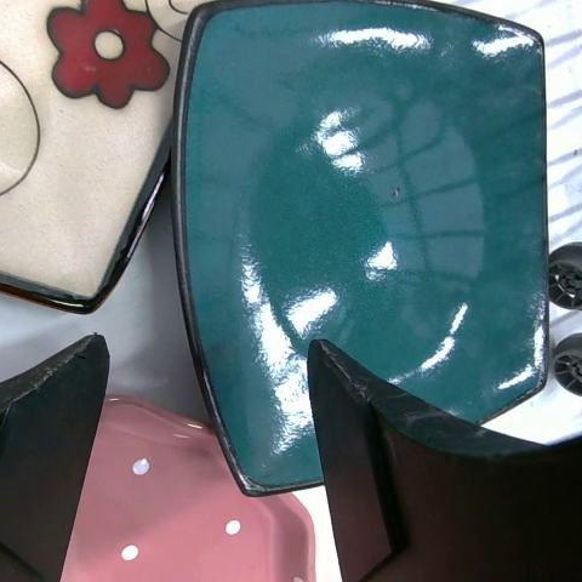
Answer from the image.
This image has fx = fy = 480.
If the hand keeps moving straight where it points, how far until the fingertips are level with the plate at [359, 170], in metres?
approximately 0.075 metres

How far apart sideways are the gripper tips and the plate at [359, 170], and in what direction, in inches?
right 2.3 inches

